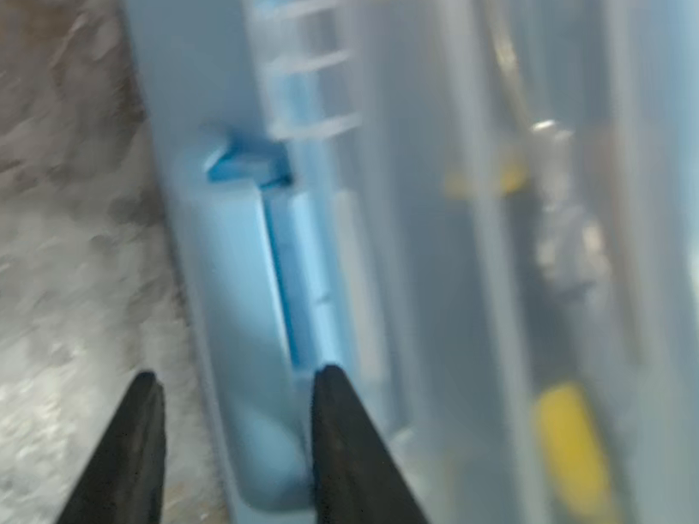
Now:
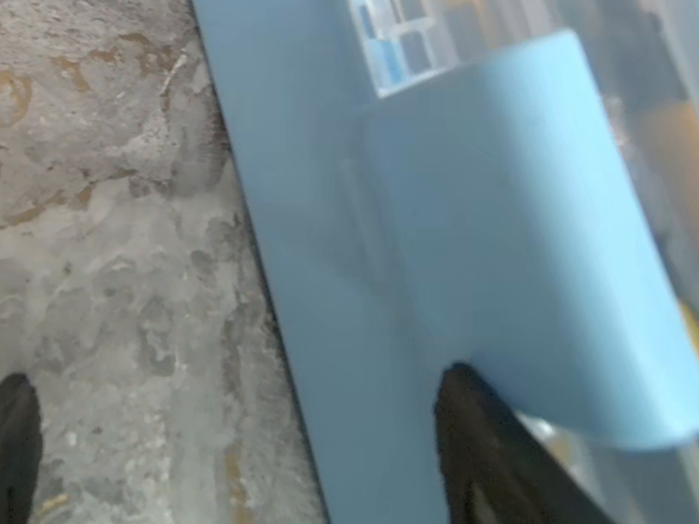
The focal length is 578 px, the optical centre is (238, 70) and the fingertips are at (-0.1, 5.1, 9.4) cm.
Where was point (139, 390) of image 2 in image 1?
[30, 384]
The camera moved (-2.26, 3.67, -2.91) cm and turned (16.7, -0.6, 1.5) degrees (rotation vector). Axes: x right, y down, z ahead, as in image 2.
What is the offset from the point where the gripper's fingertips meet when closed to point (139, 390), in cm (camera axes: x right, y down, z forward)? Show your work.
Match in image 1: (30, 384)
Lens distortion: small
Without the rotation = (30, 384) rotated by (-16.7, 0.6, -1.5) degrees = (-1, 658)
Shift in y = 658 - 390 = 268 px
Pixels from centre = 658 - 70 = 588 px
Depth = (focal length × move down - pixels from centre × move ahead) / shift = (578 × 3.67 - 588 × (-2.91)) / 268 = (2121.26 - (-1711.08)) / 268 = 3832.34 / 268 = 14.3 cm
Right of the camera ≈ -2.4 cm
Down from the camera ≈ 7.4 cm
From the fingertips = (right, down, depth) - fingertips = (-2.4, 7.4, 14.3) - (-0.1, 5.1, 9.4) = (-2.3, 2.3, 4.9) cm
Between the fingers? no
